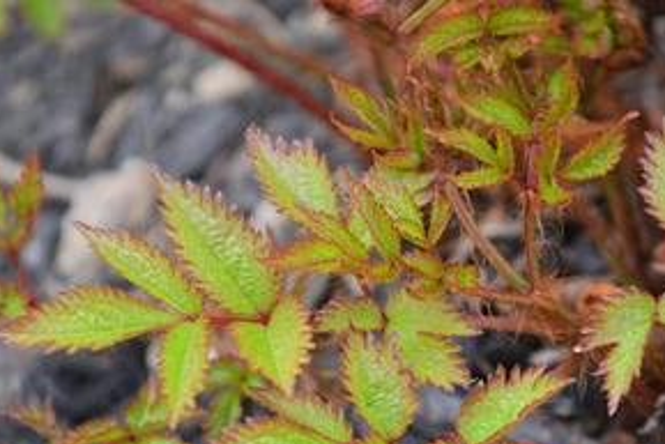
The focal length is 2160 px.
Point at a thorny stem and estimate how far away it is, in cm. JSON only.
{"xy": [482, 238], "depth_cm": 53.6}
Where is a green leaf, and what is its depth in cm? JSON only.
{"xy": [88, 320], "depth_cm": 50.3}
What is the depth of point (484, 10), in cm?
53.7
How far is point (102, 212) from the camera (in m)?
0.725
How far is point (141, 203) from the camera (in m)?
0.726
